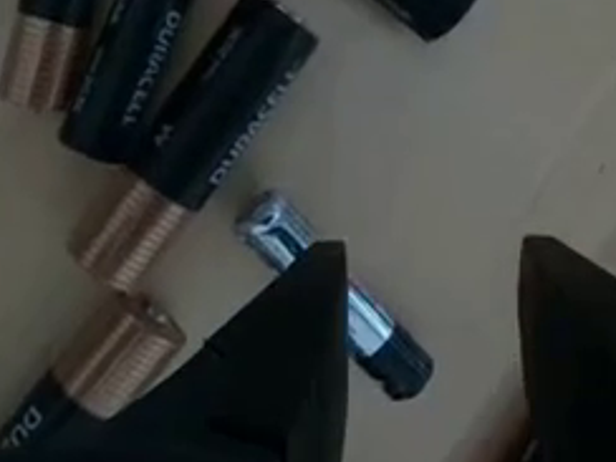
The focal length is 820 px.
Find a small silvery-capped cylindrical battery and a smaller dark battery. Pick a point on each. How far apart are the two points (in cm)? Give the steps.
Small silvery-capped cylindrical battery: at (273, 228), depth ~ 13.2 cm
Smaller dark battery: at (107, 122), depth ~ 12.0 cm
Difference across the image ~ 2.9 cm
Depth difference = 13.2 - 12.0 = 1.2 cm
Distance = sqrt(difference across the image**2 + depth difference**2) = sqrt(2.9**2 + 1.2**2) = 3.1 cm
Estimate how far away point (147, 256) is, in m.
0.12
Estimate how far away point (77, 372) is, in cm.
12.3
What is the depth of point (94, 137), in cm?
12.0
